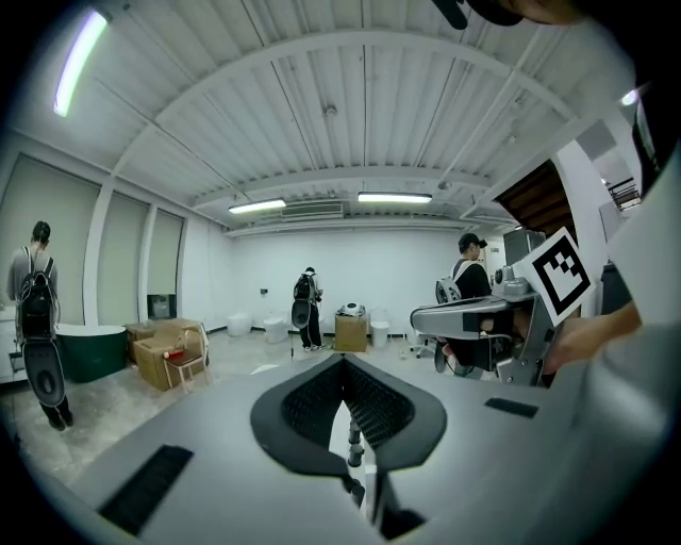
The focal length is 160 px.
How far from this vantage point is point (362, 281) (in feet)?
11.80

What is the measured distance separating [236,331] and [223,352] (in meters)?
0.90

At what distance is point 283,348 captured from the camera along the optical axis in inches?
111.78

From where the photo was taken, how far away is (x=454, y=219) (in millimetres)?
3208

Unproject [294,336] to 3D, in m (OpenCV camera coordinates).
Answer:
(-1.066, 1.484, 3.487)

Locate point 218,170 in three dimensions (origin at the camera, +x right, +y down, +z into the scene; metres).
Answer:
(-1.920, -1.613, 1.919)

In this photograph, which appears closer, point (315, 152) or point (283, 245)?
point (315, 152)

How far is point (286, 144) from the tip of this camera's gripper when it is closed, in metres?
2.39

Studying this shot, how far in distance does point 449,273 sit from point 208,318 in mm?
5839

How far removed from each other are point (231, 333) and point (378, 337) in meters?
3.26

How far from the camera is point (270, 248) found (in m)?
3.89

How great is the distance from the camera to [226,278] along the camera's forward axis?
148.70 inches

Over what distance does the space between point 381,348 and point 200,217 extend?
16.052 feet

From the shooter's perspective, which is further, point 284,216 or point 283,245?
point 283,245

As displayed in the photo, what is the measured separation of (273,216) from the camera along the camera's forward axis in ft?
11.73

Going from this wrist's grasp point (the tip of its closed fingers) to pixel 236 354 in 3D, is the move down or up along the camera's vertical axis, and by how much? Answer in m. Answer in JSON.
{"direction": "down", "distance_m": 1.397}

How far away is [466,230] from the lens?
337.9cm

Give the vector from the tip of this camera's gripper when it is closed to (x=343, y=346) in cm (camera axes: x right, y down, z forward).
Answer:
(4.3, 130.1, 267.9)

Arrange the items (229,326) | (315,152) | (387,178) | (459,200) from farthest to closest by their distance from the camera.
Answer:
(229,326) → (459,200) → (387,178) → (315,152)

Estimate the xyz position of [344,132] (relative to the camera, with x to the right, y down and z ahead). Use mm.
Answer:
(45, -1648, 1529)

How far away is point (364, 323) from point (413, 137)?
9.485ft

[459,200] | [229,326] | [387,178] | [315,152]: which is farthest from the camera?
[229,326]

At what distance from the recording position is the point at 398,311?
3.47m

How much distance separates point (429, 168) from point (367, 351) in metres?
3.24

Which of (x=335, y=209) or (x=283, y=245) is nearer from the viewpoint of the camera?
(x=335, y=209)

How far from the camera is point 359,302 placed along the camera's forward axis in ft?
11.74

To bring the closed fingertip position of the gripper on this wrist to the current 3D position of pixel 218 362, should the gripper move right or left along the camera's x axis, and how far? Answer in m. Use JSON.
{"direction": "left", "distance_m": 1.943}
